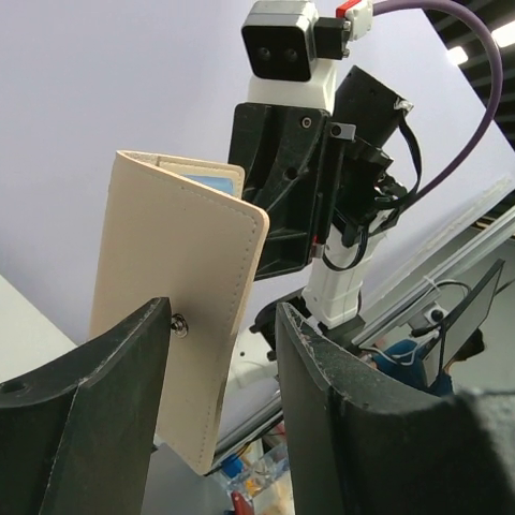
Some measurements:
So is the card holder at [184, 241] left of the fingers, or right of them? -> left
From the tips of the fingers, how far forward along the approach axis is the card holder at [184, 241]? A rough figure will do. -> roughly 21 mm
